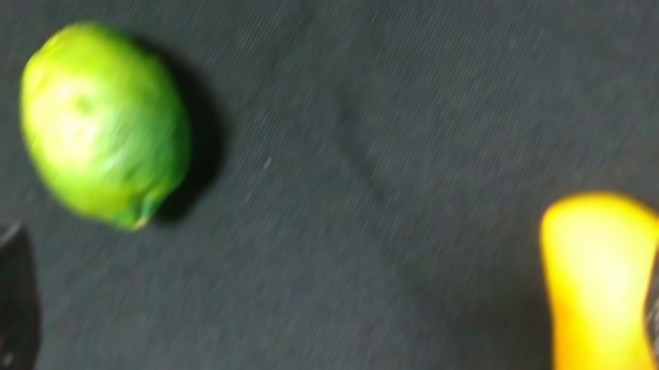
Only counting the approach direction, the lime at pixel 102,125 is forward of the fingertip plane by 17 centimeters.
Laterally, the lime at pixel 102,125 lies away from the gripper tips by 8 centimeters to the left.
